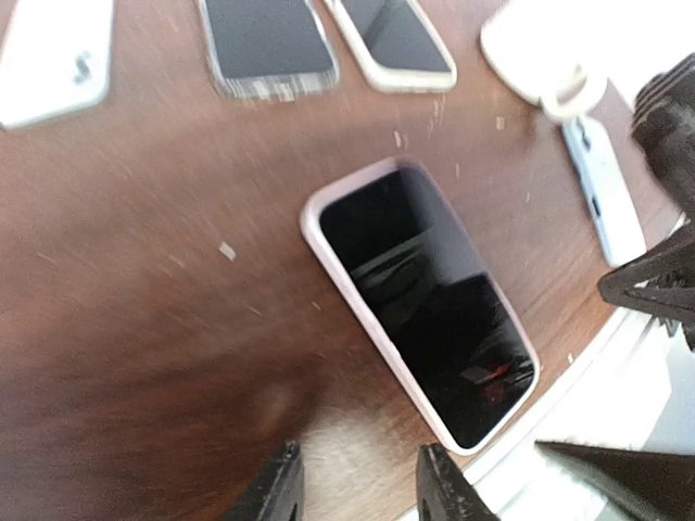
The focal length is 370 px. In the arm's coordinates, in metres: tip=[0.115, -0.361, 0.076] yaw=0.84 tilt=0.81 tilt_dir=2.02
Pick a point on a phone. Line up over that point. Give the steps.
Phone: at (399, 255)
Spot straight below the gripper: (305, 432)
Offset right in the picture ≈ 0.041 m
Offset up in the picture ≈ 0.085 m
Picture right, in the arm's axes = (cos(yaw), sin(yaw)) = (cos(0.84), sin(0.84)) = (0.667, 0.745)
Picture up, in the arm's axes = (-sin(yaw), cos(yaw)) = (-0.745, 0.667)
Move = offset right × picture right + offset up × picture up = 0.041 × (0.667, 0.745) + 0.085 × (-0.745, 0.667) = (-0.036, 0.087) m
Target = tip + move = (0.115, -0.361) + (-0.036, 0.087) = (0.079, -0.274) m
Length of the move = √((-0.036)² + 0.087²) = 0.094 m
Already lined up (within 0.02 m)? 0.094 ≥ 0.02, so no
